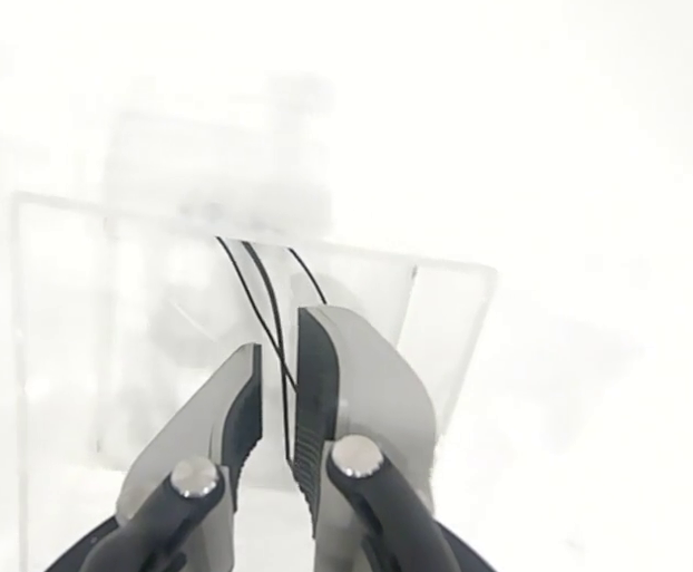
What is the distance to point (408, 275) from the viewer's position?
0.140 metres

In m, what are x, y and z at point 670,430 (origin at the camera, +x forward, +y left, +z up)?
(0.161, -0.095, -0.045)

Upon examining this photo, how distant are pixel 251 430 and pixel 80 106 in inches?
3.54

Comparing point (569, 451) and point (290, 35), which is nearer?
point (290, 35)

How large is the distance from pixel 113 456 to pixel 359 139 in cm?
11.9

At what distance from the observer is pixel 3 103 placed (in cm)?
11.7

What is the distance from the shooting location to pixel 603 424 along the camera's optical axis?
0.159 meters

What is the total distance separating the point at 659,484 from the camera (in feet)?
0.545

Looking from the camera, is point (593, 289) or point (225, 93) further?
point (593, 289)

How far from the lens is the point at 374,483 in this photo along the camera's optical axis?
7.2 centimetres

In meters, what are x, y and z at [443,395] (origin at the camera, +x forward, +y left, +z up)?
(0.151, -0.027, -0.034)

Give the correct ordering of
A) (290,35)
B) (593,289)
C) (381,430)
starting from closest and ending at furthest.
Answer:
(381,430)
(290,35)
(593,289)

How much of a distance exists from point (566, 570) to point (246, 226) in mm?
156

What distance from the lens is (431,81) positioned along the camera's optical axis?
130mm

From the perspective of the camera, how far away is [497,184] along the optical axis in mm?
137

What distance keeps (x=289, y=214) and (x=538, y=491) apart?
118 millimetres

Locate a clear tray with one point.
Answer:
(59, 316)

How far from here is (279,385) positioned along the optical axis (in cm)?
14.3
